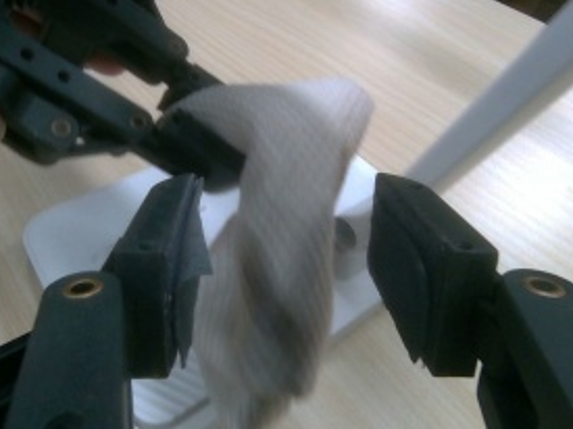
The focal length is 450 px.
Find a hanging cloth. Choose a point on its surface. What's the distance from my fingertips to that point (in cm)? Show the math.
Where the fingertips would meet: pixel (281, 205), depth: about 11.2 cm
Hanging cloth: pixel (284, 169), depth: about 12.0 cm
Ahead = object depth - fingertip depth = 12.0 - 11.2 = 0.8 cm
Right of the fingertips: about 0.2 cm
Down from the fingertips: about -0.9 cm
Total distance = sqrt(ahead^2 + right^2 + down^2) = sqrt(0.8^2 + 0.2^2 + (-0.9)^2) = 1.2 cm
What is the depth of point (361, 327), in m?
0.199
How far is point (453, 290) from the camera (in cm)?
7.0
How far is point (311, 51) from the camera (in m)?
0.353
